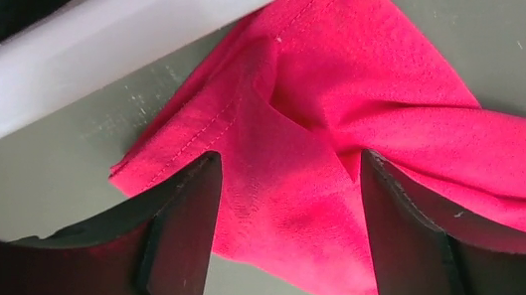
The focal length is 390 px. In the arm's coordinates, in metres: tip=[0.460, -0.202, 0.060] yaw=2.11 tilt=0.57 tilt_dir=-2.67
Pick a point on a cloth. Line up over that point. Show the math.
Cloth: pixel (291, 200)
Where the gripper would land: (288, 147)
Error right in the image ≈ 0.002 m
Error up in the image ≈ -0.024 m
Image right, in the arm's axes = (cos(yaw), sin(yaw)) = (cos(2.11), sin(2.11)) = (-0.513, 0.858)
Image up, in the arm's axes = (-sin(yaw), cos(yaw)) = (-0.858, -0.513)
Move = error right · image right + error up · image up = 0.002 · (-0.513, 0.858) + (-0.024) · (-0.858, -0.513) = (0.020, 0.014) m
Target = tip + move = (0.460, -0.202) + (0.020, 0.014) = (0.480, -0.188) m
Distance to move = √(0.020² + 0.014²) = 0.024 m
Lined up already (within 0.02 m)? 0.024 ≥ 0.02, so no
